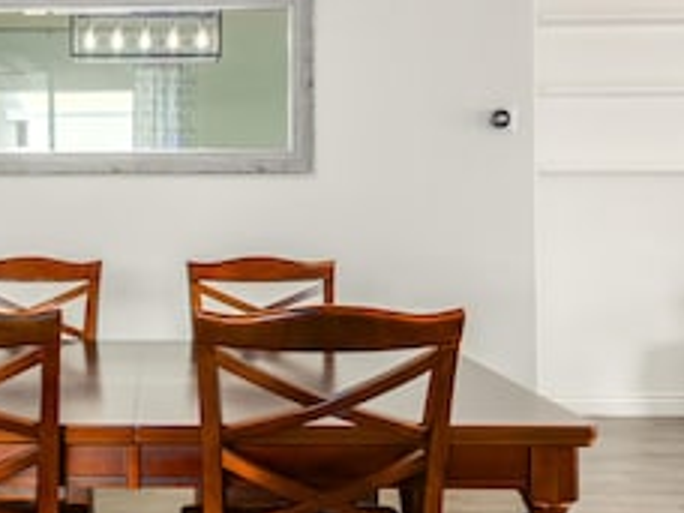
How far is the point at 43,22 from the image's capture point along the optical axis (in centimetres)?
347

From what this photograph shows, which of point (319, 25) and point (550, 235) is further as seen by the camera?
point (550, 235)

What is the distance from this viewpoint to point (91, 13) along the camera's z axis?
3.50m

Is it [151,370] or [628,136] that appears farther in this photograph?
[628,136]

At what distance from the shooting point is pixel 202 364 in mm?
1511

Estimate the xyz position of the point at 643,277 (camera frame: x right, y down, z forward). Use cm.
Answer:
(145, 9, 524)

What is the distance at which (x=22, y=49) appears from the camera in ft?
11.3

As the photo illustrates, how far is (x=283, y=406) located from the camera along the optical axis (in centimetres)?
180

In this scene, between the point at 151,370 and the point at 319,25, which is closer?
the point at 151,370

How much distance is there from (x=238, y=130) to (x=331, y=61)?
44 cm

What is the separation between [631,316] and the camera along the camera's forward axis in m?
5.24

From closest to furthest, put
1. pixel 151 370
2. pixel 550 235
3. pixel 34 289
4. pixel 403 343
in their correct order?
pixel 403 343 → pixel 151 370 → pixel 34 289 → pixel 550 235

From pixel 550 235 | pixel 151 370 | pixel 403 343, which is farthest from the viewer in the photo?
pixel 550 235

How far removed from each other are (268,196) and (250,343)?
7.41 ft

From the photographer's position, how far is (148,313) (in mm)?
3617

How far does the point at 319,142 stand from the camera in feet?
12.1

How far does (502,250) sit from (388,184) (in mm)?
497

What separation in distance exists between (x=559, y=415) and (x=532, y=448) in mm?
98

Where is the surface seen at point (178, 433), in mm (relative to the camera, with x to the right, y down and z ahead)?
(-288, 307, 1642)

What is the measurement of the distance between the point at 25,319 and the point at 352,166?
238 centimetres

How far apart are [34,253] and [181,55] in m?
0.96

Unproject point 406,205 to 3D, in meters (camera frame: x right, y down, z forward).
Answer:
(0.22, -0.20, 3.77)

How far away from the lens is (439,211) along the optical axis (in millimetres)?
3795
